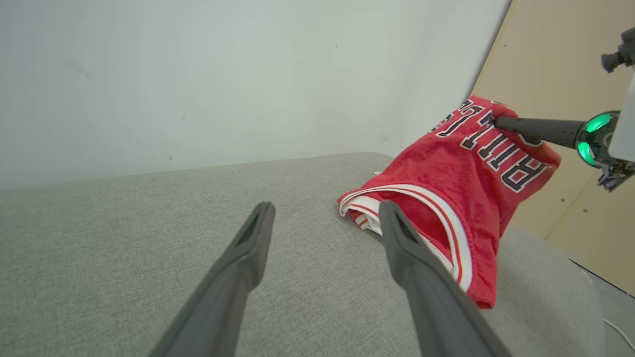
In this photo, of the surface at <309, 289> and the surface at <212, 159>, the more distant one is the surface at <212, 159>.
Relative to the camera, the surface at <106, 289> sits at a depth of 174 mm.
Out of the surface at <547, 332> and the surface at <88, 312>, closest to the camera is the surface at <88, 312>.
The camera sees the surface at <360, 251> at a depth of 267 mm.
